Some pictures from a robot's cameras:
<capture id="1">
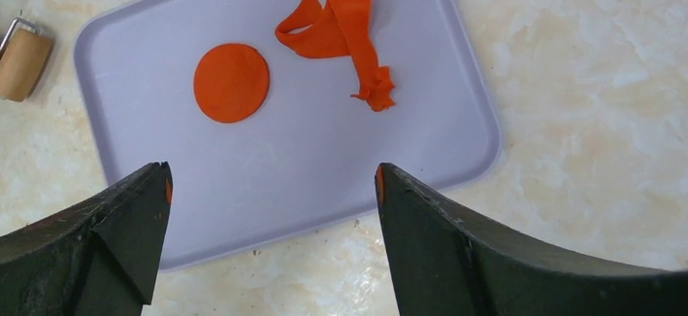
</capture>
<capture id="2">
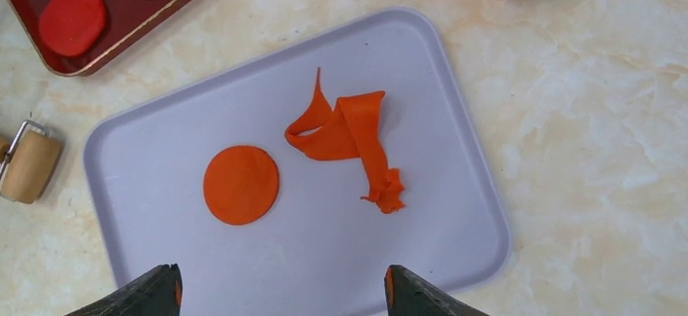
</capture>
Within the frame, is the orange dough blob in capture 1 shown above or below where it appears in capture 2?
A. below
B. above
B.
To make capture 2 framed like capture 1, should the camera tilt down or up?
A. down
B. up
A.
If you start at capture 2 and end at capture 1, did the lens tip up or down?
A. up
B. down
B.
